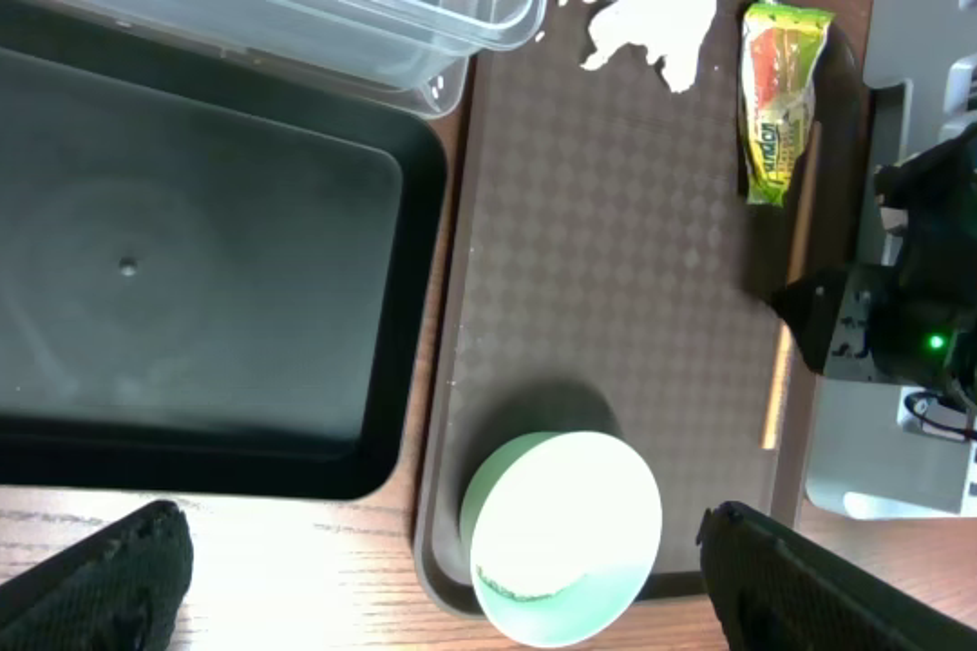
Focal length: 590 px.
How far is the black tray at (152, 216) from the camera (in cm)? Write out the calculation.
True size ≈ 19.3 cm
Edges: (135, 487), (155, 43)
Size in pixels = √((155 − 135)² + (487 − 43)²) = 444 px
Depth = focal length × true size ÷ size in pixels = 590 × 19.3 ÷ 444 = 25.6 cm
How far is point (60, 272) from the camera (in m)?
0.262
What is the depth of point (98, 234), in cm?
26.6
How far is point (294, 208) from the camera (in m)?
0.296
